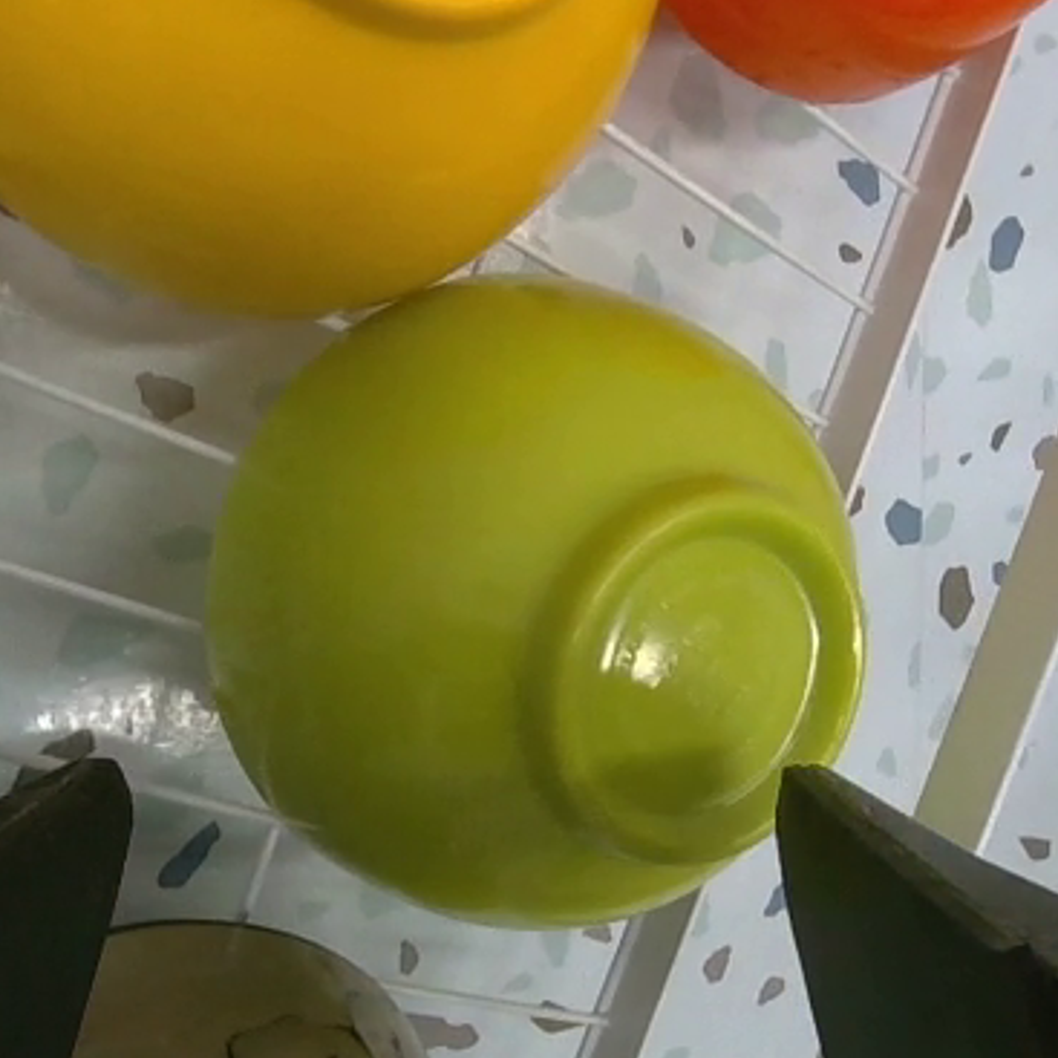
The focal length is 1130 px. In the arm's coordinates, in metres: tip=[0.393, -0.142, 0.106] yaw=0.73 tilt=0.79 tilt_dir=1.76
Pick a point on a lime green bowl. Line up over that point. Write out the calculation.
Lime green bowl: pixel (534, 621)
Where the gripper would land: (449, 779)
Offset right in the picture ≈ 0.009 m
Offset up in the picture ≈ 0.022 m
Picture right, in the arm's axes = (cos(yaw), sin(yaw)) = (cos(0.73), sin(0.73)) = (0.745, 0.667)
Picture up, in the arm's axes = (-sin(yaw), cos(yaw)) = (-0.667, 0.745)
Move = offset right × picture right + offset up × picture up = 0.009 × (0.745, 0.667) + 0.022 × (-0.667, 0.745) = (-0.008, 0.022) m
New position = tip + move = (0.393, -0.142) + (-0.008, 0.022) = (0.385, -0.120) m
Length of the move = √((-0.008)² + 0.022²) = 0.023 m
Lined up before the move (within 0.02 m)? 0.023 ≥ 0.02, so no
